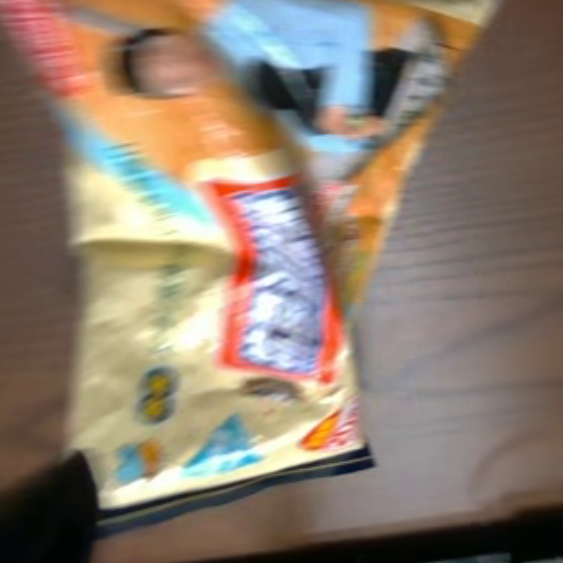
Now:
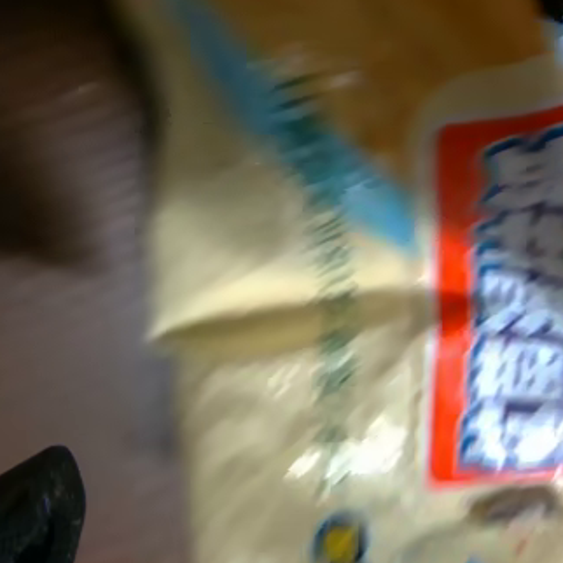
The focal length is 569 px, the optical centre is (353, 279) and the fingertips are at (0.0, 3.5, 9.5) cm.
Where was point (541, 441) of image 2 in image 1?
[290, 355]
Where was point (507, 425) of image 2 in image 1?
[270, 341]
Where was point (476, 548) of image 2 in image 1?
[240, 406]
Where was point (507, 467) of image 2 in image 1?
[266, 366]
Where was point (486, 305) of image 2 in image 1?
[259, 270]
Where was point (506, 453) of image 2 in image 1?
[267, 357]
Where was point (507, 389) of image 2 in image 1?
[273, 320]
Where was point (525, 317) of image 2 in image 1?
[286, 282]
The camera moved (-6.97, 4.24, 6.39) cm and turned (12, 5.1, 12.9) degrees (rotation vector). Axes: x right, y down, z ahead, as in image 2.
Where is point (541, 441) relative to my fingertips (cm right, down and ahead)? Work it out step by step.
Match in image 1: (290, 355)
Lens distortion: small
Without the rotation = (290, 355) rotated by (-12, -5.1, -12.9) degrees = (267, 502)
Disparity in x = 267 − 541 = -274 px
Pixels from centre = 267 − 353 = -86 px
Depth = (focal length × move right − pixels from centre × move ahead) / disparity = (569 × (-6.97) − (-86) × 6.39) / (-274) = (-3965.93 − (-549.54)) / (-274) = -3416.39 / (-274) = 12.5 cm
Right of the camera = (x − centre x) × depth / focal length = (541 − 353) × 12.5 / 569 = 4.1 cm
Down from the camera = (y − centre y) × depth / focal length = (441 − 279) × 12.5 / 569 = 3.6 cm
From the fingertips = (right, down, depth) − fingertips = (4.1, 3.6, 12.5) − (0.0, 3.5, 9.5) = (4.1, 0.1, 3.0) cm
If I closed now, would that point be between the fingertips? no
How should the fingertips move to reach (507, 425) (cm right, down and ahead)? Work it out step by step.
Match in image 1: (270, 341)
Lens distortion: small
Without the rotation = (270, 341) rotated by (-12, -5.1, -12.9) degrees = (243, 492)
Disparity in x = 243 − 507 = -264 px
Pixels from centre = 243 − 353 = -110 px
Depth = (focal length × move right − pixels from centre × move ahead) / disparity = (569 × (-6.97) − (-110) × 6.39) / (-264) = (-3965.93 − (-702.9)) / (-264) = -3263.03 / (-264) = 12.4 cm
Right of the camera = (x − centre x) × depth / focal length = (507 − 353) × 12.4 / 569 = 3.4 cm
Down from the camera = (y − centre y) × depth / focal length = (425 − 279) × 12.4 / 569 = 3.2 cm
From the fingertips = (right, down, depth) − fingertips = (3.4, 3.2, 12.4) − (0.0, 3.5, 9.5) = (3.4, -0.3, 2.9) cm
If I closed now, would that point be between the fingertips? no
